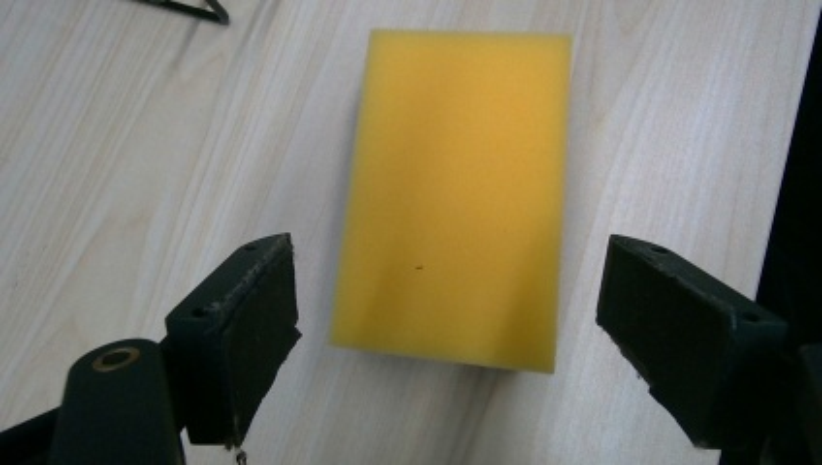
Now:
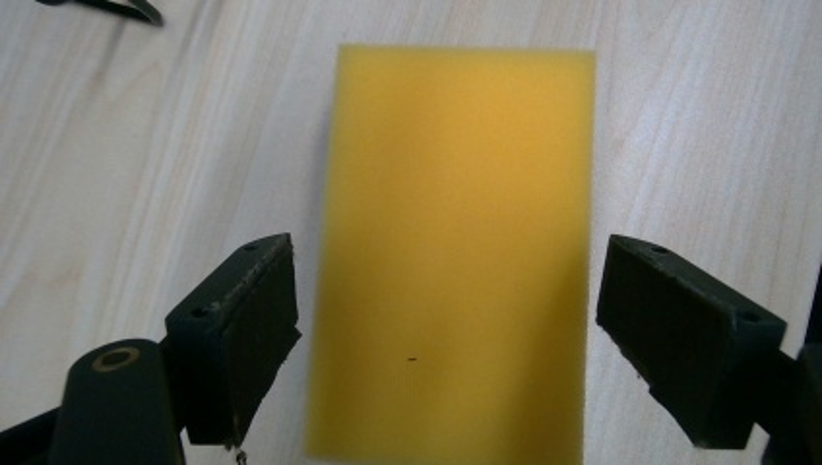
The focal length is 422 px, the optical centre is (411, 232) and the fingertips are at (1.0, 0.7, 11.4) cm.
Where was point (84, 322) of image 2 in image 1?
[151, 258]
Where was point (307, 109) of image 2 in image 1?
[341, 91]
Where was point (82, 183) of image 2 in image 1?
[156, 146]
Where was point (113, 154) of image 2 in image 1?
[182, 124]
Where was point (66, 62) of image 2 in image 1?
[150, 53]
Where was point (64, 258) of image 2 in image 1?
[138, 206]
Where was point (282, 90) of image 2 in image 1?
[321, 75]
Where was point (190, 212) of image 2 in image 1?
[242, 170]
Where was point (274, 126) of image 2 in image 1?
[314, 104]
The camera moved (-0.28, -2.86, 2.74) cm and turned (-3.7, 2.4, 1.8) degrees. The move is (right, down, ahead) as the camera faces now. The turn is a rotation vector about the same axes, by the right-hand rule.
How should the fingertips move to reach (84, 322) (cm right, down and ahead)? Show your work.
In image 1: (151, 258)
Lens distortion: small
Corrected for the turn = (151, 258) rotated by (3.7, -2.4, -1.8) degrees = (127, 240)
Disparity in y = 240 - 322 = -82 px
Pixels from centre = 240 - 232 = 8 px
Depth = (focal length * move down - pixels from centre * move ahead) / disparity = (422 * (-2.86) - 8 * 2.74) / (-82) = (-1206.92 - 21.92) / (-82) = -1228.84 / (-82) = 15.0 cm
Right of the camera ≈ -11.8 cm
Down from the camera ≈ 3.2 cm
Offset = (right, down, depth) - fingertips = (-11.8, 3.2, 15.0) - (1.0, 0.7, 11.4) = (-12.8, 2.5, 3.6) cm
Would the fingertips close on that exact spot? no
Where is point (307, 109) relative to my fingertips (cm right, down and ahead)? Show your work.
In image 1: (341, 91)
Lens distortion: small
Corrected for the turn = (341, 91) rotated by (3.7, -2.4, -1.8) degrees = (316, 61)
Disparity in y = 61 - 109 = -48 px
Pixels from centre = 61 - 232 = -171 px
Depth = (focal length * move down - pixels from centre * move ahead) / disparity = (422 * (-2.86) - (-171) * 2.74) / (-48) = (-1206.92 - (-468.54)) / (-48) = -738.38 / (-48) = 15.4 cm
Right of the camera = (x - centre x) * depth / focal length = (307 - 411) * 15.4 / 422 = -3.8 cm
Down from the camera = (y - centre y) * depth / focal length = (109 - 232) * 15.4 / 422 = -4.5 cm
Offset = (right, down, depth) - fingertips = (-3.8, -4.5, 15.4) - (1.0, 0.7, 11.4) = (-4.8, -5.2, 4.0) cm
Would the fingertips close on that exact spot? no
